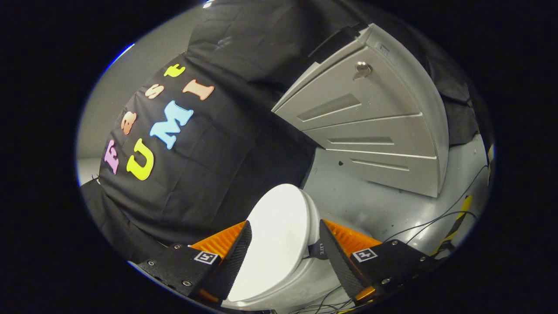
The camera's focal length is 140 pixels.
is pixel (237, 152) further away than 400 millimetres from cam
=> yes
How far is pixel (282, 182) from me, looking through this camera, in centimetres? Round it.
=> 118 centimetres
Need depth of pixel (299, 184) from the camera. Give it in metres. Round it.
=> 1.25 metres
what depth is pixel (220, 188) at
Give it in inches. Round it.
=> 38 inches
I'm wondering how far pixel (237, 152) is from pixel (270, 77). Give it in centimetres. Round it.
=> 68 centimetres
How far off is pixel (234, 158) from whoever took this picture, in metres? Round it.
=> 1.02 metres
